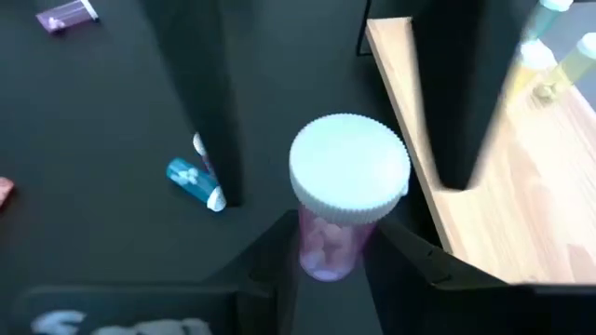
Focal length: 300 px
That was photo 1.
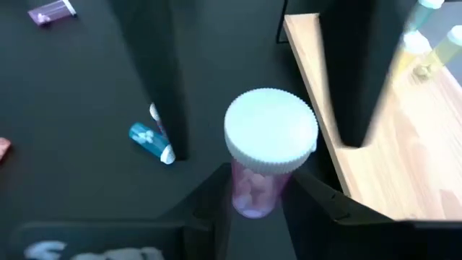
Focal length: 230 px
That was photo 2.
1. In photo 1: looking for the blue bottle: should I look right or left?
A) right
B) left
B
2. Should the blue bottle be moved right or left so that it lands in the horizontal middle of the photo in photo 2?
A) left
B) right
B
